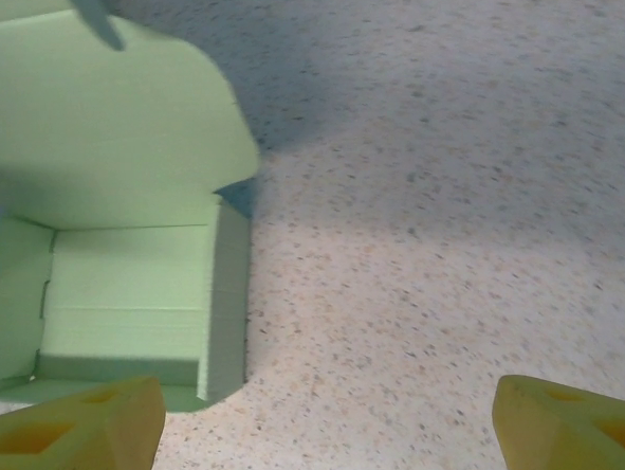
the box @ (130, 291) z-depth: 27.0 cm
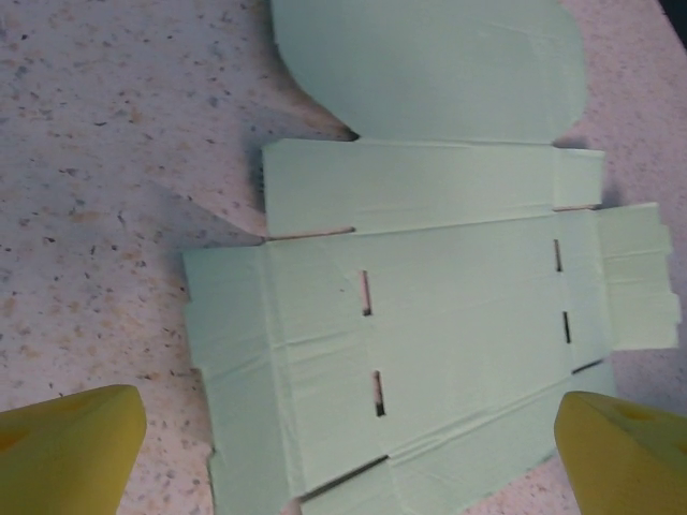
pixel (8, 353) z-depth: 12.3 cm
